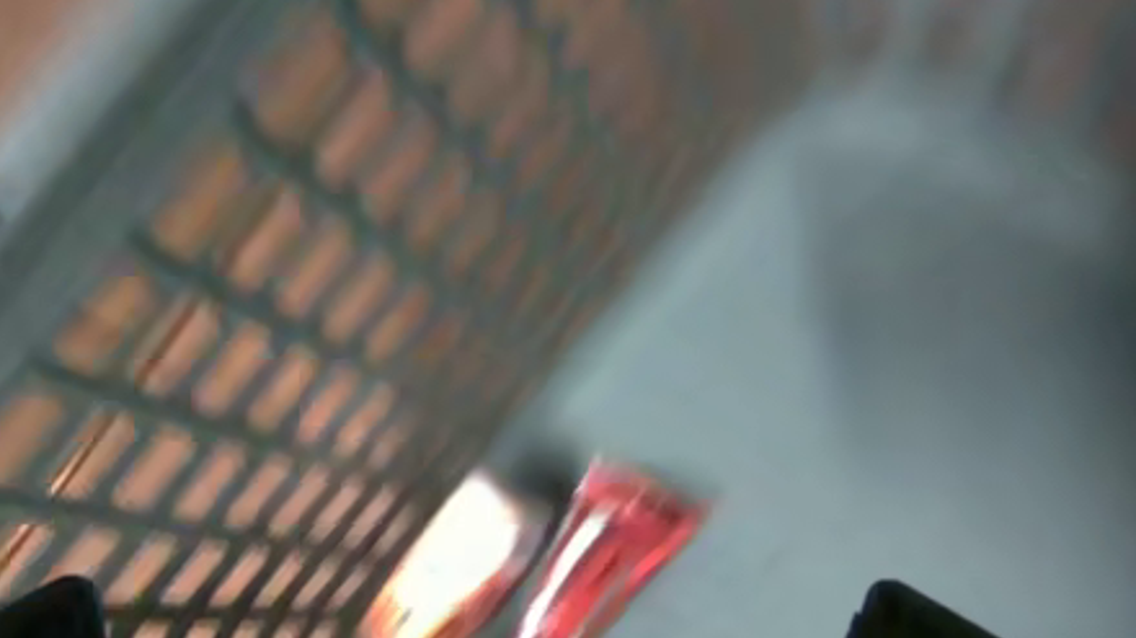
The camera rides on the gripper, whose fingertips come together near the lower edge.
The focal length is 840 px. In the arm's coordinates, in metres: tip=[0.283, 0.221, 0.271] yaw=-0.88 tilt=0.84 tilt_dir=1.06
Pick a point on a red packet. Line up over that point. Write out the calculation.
Red packet: at (608, 548)
Spot straight below the gripper: (708, 611)
Error right in the picture: about -0.036 m
Error up in the picture: about 0.023 m
Picture right, in the arm's axes = (cos(yaw), sin(yaw)) = (cos(-0.88), sin(-0.88)) = (0.637, -0.771)
Picture up, in the arm's axes = (-sin(yaw), cos(yaw)) = (0.771, 0.637)
Move = error right * picture right + error up * picture up = -0.036 * (0.637, -0.771) + 0.023 * (0.771, 0.637) = (-0.005, 0.042) m
New position = tip + move = (0.283, 0.221) + (-0.005, 0.042) = (0.278, 0.263) m
Distance to move = sqrt((-0.005)^2 + 0.042^2) = 0.042 m
Lined up before the move (within 0.02 m)? 0.042 >= 0.02, so no
